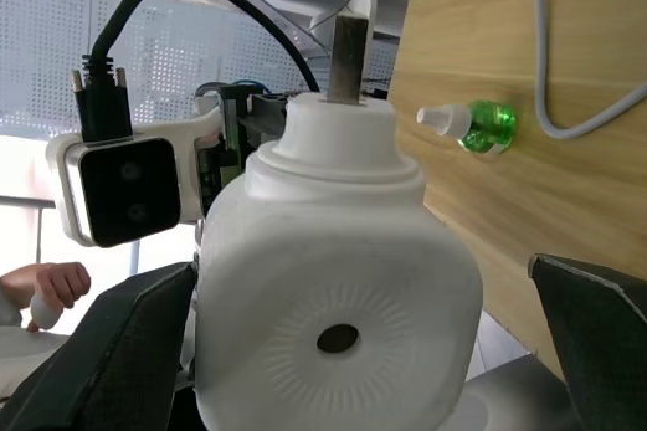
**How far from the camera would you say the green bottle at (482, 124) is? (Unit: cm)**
38.6 centimeters.

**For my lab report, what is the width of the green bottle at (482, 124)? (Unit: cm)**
3.5 centimeters.

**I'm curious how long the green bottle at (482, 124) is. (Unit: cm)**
6.6 centimeters.

